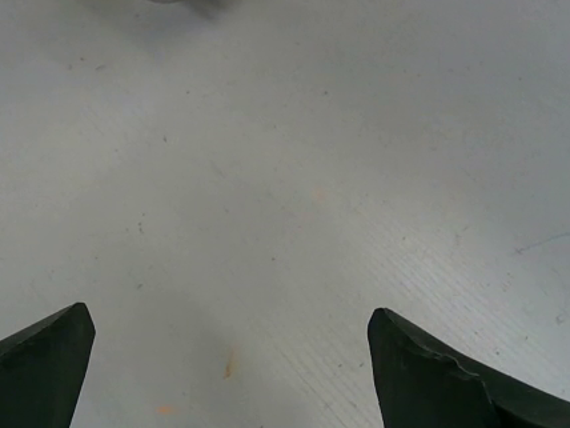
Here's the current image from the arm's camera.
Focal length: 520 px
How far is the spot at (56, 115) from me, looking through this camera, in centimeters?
31.0 cm
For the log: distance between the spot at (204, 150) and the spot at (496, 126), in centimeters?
17.2 cm
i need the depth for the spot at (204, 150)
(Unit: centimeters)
30.5 cm
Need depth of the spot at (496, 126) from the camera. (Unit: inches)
12.6 in
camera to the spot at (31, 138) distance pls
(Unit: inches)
11.9 in
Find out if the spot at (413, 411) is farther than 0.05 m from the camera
yes
